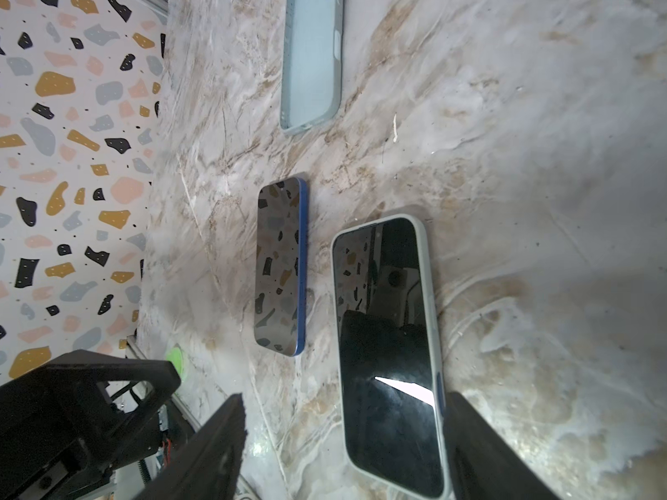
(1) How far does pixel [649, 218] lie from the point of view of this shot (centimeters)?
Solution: 10.4 cm
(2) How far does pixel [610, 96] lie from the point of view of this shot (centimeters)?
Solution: 11.4 cm
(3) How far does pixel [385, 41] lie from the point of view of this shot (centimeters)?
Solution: 20.0 cm
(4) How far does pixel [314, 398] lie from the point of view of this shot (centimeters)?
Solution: 22.9 cm
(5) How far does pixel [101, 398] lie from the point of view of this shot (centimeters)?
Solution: 17.1 cm
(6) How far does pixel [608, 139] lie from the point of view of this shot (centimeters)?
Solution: 11.4 cm
